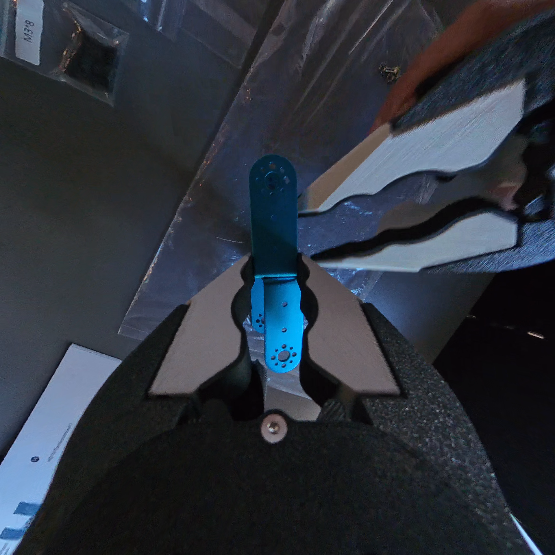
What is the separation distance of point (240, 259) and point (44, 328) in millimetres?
157

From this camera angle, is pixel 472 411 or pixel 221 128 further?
pixel 472 411

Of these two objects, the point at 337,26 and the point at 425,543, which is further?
the point at 337,26

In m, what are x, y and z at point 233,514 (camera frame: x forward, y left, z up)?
(0.040, 0.008, -0.041)

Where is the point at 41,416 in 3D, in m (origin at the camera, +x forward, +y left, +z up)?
(0.177, 0.180, -0.105)

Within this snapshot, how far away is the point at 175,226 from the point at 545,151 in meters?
0.194

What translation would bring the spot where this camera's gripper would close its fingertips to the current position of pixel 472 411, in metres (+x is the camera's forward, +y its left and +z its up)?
(0.140, -0.244, -0.183)

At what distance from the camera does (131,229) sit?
161mm

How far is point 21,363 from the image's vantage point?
166mm

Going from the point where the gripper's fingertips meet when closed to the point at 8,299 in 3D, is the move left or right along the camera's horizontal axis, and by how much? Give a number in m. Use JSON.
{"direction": "left", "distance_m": 0.178}

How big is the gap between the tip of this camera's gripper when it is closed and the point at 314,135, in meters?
0.097

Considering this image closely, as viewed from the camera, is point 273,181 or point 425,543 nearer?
point 425,543

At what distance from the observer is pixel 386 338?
0.258 ft

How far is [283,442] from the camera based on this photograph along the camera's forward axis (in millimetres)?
51

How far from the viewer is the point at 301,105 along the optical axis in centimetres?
16.5

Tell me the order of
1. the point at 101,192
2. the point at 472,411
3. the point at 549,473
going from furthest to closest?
the point at 472,411, the point at 549,473, the point at 101,192

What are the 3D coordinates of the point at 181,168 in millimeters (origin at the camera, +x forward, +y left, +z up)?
(158, 65, 74)

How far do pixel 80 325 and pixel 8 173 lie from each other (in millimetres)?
102

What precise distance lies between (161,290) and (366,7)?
0.802ft

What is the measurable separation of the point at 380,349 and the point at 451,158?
0.278 feet

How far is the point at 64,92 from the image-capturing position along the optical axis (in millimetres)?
134

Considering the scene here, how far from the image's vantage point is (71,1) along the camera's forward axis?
4.91 inches

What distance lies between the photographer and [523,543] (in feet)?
0.133

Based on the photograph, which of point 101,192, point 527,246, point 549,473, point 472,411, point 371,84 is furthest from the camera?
point 472,411

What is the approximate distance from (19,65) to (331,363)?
219 millimetres

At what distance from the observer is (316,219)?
0.190 metres

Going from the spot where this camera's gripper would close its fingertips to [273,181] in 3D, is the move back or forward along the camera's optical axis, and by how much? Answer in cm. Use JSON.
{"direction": "back", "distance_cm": 3.3}
